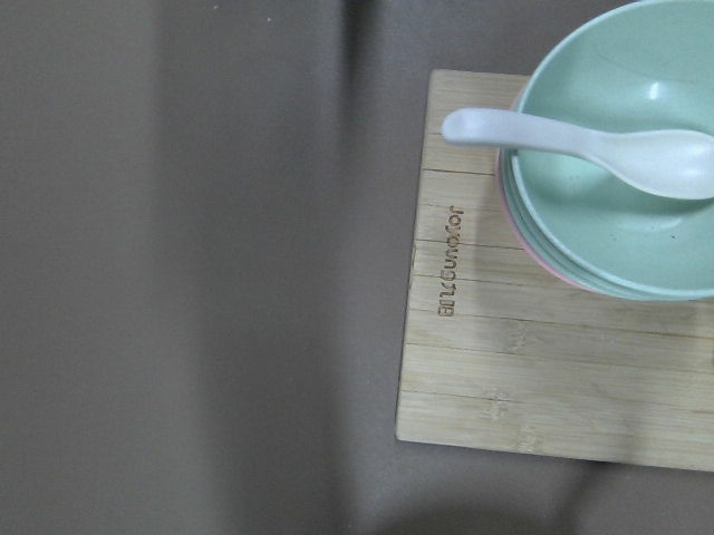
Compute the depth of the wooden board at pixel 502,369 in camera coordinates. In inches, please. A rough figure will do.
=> 13 inches
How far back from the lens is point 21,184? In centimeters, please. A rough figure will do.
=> 36 centimeters
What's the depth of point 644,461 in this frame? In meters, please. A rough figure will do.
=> 0.33 meters
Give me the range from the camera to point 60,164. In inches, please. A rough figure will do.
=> 14 inches
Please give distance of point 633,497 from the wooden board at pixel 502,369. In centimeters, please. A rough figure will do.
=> 13 centimeters
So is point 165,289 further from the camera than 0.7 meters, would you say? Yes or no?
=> no
